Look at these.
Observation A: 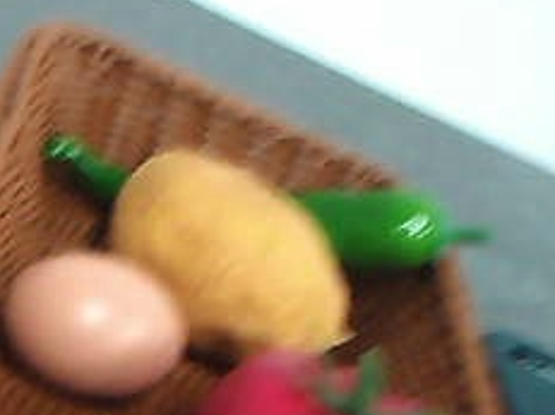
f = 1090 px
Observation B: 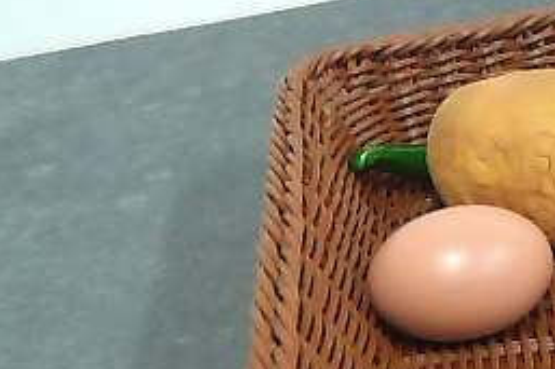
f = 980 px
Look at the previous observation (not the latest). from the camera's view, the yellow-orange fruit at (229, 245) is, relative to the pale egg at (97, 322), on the right.
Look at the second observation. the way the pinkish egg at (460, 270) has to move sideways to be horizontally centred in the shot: left.
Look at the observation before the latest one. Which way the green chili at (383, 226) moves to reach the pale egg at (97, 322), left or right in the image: left.
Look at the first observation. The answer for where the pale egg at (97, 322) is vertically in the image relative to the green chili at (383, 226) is down.
